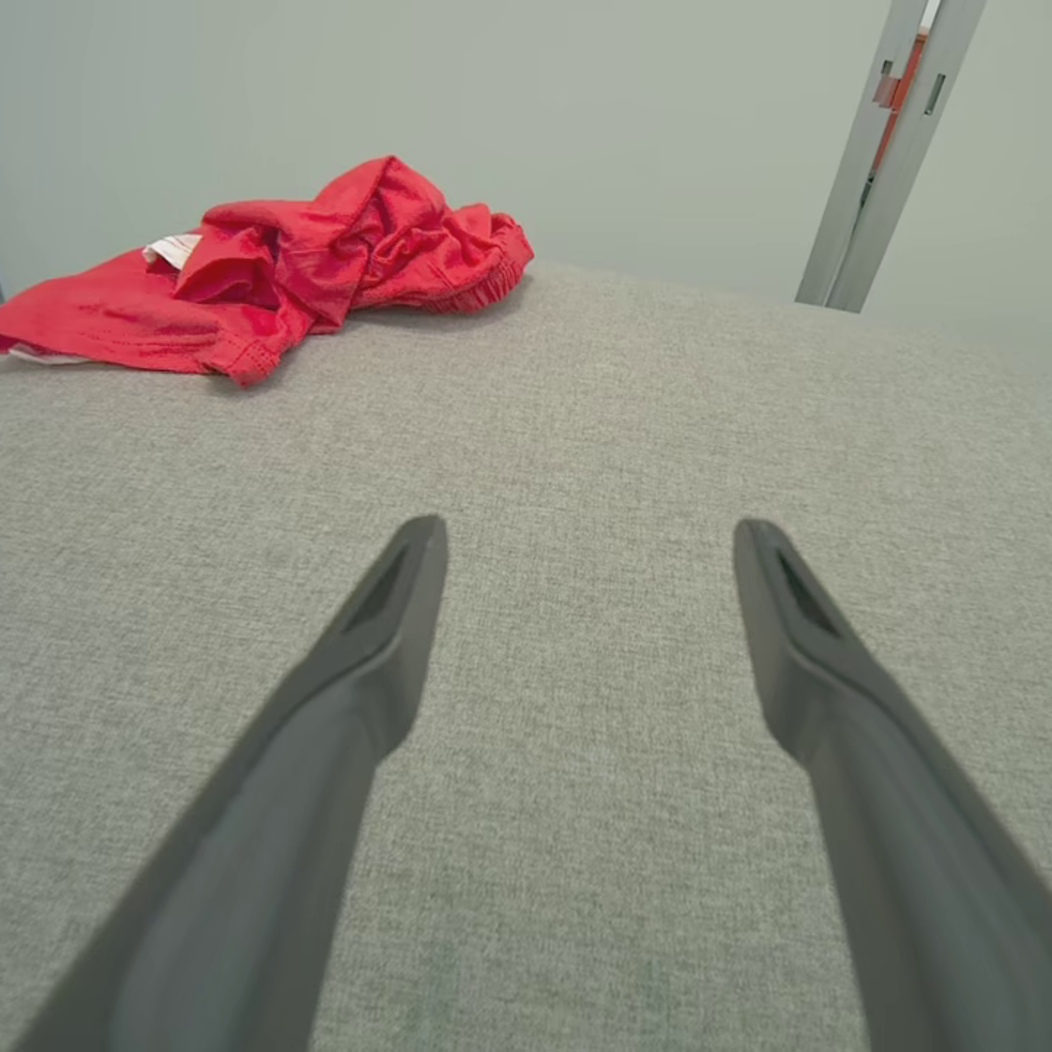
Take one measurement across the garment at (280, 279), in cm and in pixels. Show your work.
Actual size ≈ 22.8 cm
Edge pixels: (36, 360), (489, 211)
Size in the image = √((489 − 36)² + (360 − 211)²) = 477 px
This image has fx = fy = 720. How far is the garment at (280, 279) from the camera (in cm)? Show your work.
Distance = focal length × actual size / size in the image = 720 × 22.8 / 477 = 34.4 cm
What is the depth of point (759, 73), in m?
0.664
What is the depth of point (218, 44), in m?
0.690
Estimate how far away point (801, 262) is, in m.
0.765
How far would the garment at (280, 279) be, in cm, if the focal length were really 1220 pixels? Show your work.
Distance = focal length × actual size / size in the image = 1220 × 22.8 / 477 = 58.3 cm
